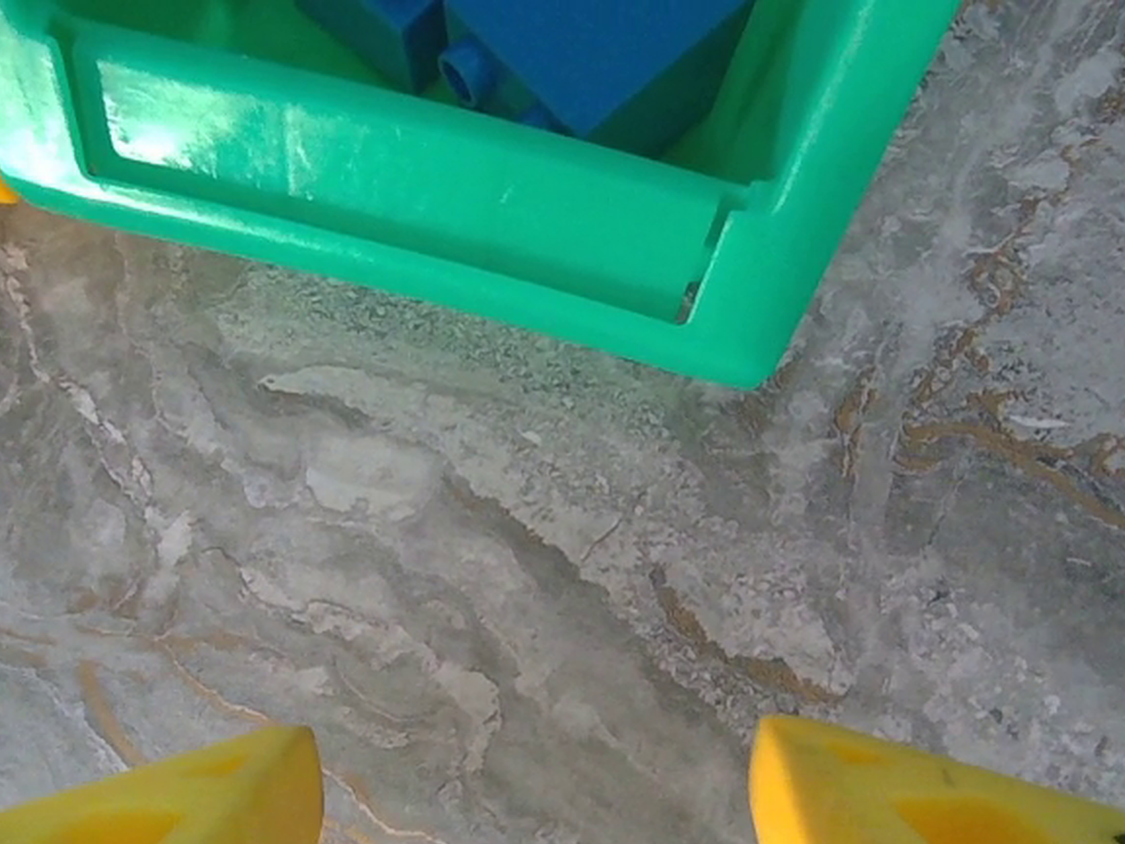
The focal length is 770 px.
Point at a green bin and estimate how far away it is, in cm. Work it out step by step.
Position in the image: (489, 217)
Opposite edges: (18, 193), (862, 193)
Size in the image = 862 - 18 = 844 px
True size ≈ 12.1 cm
Distance = focal length × true size / size in the image = 770 × 12.1 / 844 = 11.0 cm
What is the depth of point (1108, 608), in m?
0.136
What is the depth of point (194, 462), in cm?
14.2
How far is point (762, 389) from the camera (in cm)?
14.2
